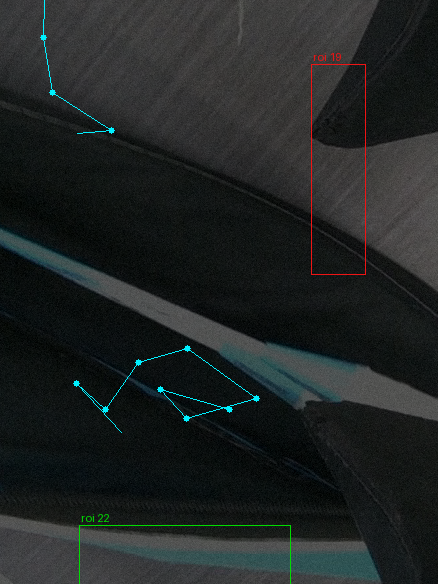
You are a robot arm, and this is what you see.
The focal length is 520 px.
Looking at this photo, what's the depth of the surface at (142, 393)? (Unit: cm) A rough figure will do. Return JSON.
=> {"answer_cm": 32}
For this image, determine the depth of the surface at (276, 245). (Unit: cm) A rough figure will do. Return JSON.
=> {"answer_cm": 31}
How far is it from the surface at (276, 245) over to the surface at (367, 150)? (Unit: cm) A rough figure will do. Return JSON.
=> {"answer_cm": 8}
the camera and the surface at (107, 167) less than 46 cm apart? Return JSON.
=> {"answer": true}
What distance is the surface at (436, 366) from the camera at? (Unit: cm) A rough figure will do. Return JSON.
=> {"answer_cm": 32}
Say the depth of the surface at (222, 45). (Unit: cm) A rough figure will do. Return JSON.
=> {"answer_cm": 29}
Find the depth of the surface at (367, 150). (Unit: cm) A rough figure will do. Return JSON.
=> {"answer_cm": 29}
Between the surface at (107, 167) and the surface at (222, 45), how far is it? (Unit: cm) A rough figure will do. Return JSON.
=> {"answer_cm": 10}
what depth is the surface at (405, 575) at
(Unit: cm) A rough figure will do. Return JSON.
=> {"answer_cm": 7}
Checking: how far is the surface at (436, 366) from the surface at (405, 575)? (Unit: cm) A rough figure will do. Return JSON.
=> {"answer_cm": 26}
